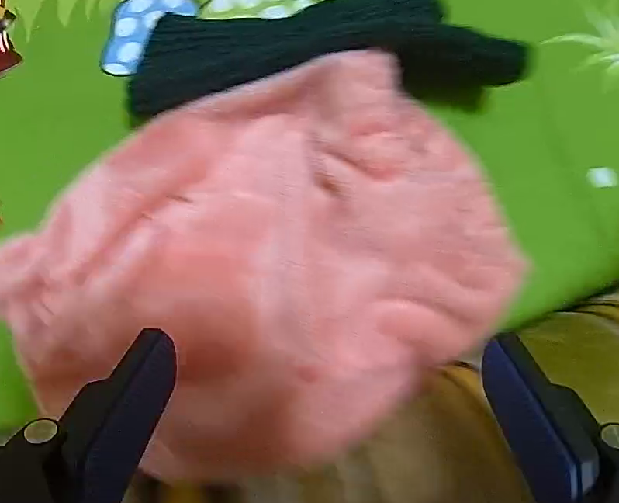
The 3D distance between pixel (306,229) and pixel (72,292) comes to 8 centimeters.
Relative to the camera, pixel (98,393) sits at a depth of 9 centimeters.
Between pixel (513,123) and pixel (126,364), the distance is 18 centimeters.
Between pixel (72,292) and pixel (513,123), the lens is nearest to pixel (72,292).
